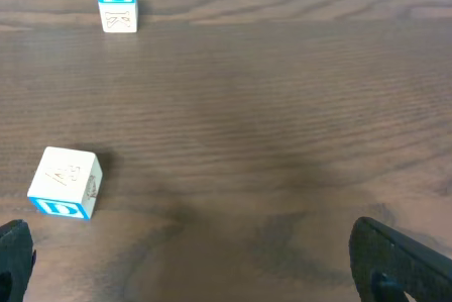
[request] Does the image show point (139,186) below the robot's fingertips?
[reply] No
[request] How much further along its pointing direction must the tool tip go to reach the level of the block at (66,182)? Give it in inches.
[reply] 3.0 inches
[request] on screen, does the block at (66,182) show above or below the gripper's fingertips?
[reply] Above
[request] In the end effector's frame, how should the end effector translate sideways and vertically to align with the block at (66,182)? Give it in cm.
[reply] Left 6.5 centimetres, down 3.0 centimetres
